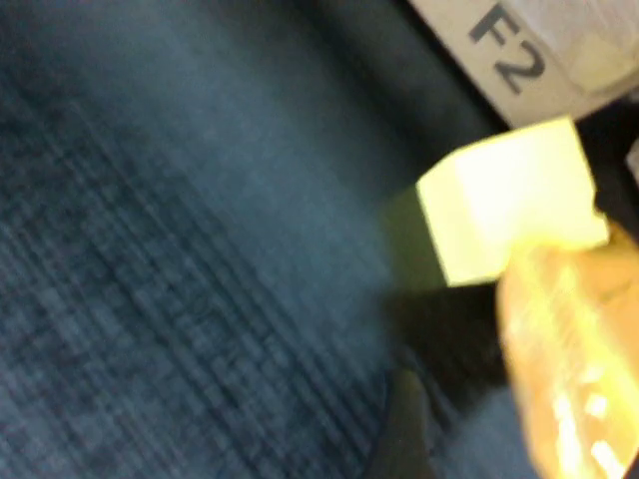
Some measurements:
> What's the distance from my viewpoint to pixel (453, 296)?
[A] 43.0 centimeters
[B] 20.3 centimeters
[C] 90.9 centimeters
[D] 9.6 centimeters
B
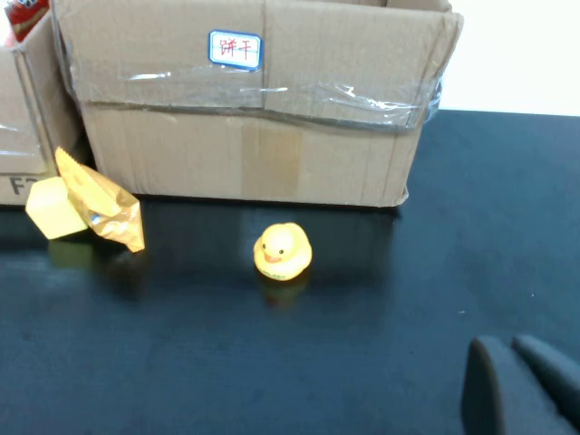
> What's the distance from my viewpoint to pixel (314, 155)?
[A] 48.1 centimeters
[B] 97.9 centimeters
A
